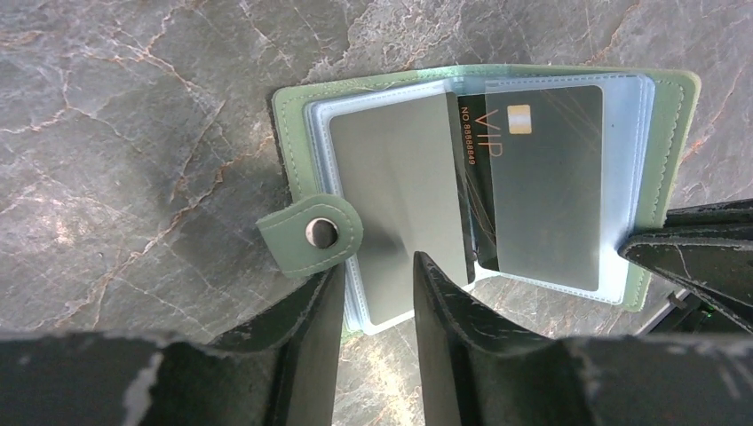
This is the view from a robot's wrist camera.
Quick one: the black card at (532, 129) relative to the gripper fingertips, in inches, axes x right, y down, z forward? Answer: (2.2, -2.0, -0.3)
